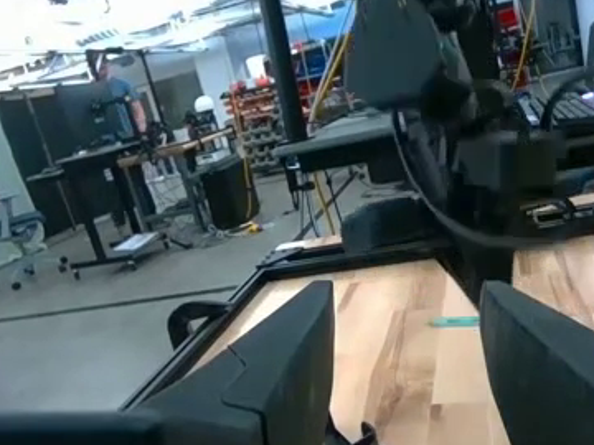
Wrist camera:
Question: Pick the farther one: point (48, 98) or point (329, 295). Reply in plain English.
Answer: Between point (48, 98) and point (329, 295), the greater distance from the camera belongs to point (48, 98).

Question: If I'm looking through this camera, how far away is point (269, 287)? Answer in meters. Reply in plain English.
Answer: In camera coordinates, point (269, 287) has a depth of 0.75 m.

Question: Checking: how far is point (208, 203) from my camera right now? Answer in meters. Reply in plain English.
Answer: Point (208, 203) is at a depth of 3.99 m.

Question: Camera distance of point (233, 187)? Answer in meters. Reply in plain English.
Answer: Looking through the camera, point (233, 187) is about 3.99 m away.

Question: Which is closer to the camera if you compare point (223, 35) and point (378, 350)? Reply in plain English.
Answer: Checking point (223, 35) against point (378, 350), the one with less depth is point (378, 350).

